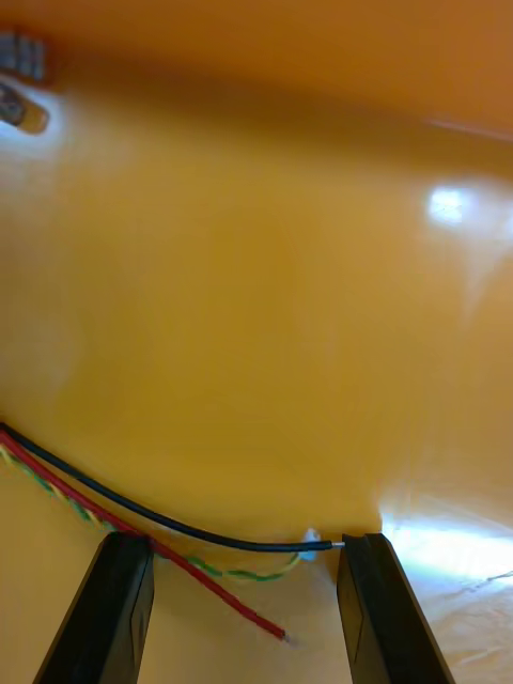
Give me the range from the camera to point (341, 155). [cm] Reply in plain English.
The depth of point (341, 155) is 8.0 cm.
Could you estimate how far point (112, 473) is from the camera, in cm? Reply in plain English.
Seen from the camera, point (112, 473) lies at a depth of 9.8 cm.
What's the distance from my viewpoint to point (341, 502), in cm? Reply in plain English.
Looking through the camera, point (341, 502) is about 9.9 cm away.
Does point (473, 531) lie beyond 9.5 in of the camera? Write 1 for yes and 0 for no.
0
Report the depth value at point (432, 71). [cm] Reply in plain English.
The range from the camera to point (432, 71) is 7.6 cm.
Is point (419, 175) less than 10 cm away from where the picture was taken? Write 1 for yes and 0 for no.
1
